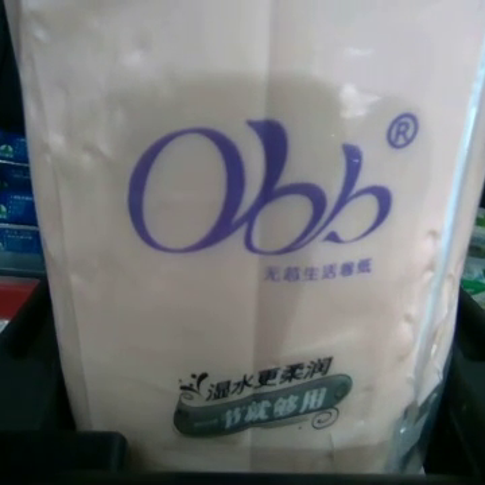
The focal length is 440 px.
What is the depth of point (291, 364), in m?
0.071
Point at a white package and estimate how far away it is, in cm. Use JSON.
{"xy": [260, 130], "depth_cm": 5.7}
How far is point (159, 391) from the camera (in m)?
0.074
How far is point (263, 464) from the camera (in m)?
0.079
